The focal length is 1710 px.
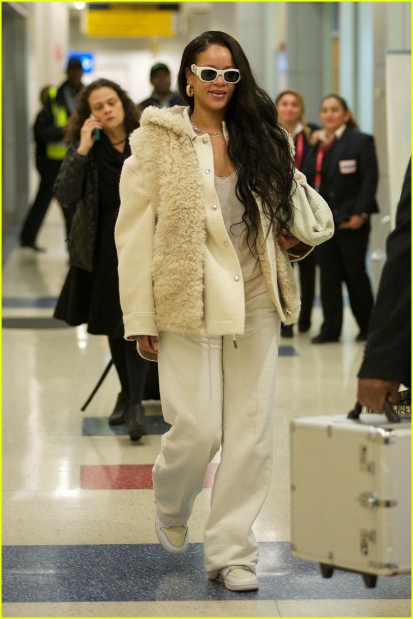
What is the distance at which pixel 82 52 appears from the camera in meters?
67.0

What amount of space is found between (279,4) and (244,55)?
26.0 meters

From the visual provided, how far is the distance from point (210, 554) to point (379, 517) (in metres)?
1.79

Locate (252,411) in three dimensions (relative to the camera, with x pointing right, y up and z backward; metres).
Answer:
(0.16, -0.35, -5.85)

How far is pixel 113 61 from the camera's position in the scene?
68.5 m

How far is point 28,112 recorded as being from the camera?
31160 millimetres

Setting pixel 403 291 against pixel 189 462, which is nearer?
pixel 403 291

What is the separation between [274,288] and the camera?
5752mm

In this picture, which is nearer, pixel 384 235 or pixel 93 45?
pixel 384 235

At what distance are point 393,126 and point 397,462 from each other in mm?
9541

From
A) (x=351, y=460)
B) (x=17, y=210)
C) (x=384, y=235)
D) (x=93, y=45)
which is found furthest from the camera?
(x=93, y=45)

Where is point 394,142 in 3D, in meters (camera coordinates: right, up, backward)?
(1.47, 1.31, -13.42)

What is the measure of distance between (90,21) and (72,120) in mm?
48363

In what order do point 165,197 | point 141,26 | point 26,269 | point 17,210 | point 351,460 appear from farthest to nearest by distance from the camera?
point 141,26
point 17,210
point 26,269
point 165,197
point 351,460

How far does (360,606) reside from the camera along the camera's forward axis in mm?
5631

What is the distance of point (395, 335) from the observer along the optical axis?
437 cm

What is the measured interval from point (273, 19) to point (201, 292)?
30221 millimetres

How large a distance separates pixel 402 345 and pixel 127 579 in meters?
2.05

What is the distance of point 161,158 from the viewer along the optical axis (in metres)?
5.73

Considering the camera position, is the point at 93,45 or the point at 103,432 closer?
the point at 103,432

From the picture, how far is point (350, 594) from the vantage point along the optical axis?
580 cm

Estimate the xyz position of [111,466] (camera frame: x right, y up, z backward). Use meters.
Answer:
(-0.47, -0.77, -8.47)

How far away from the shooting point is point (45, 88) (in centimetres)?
2294
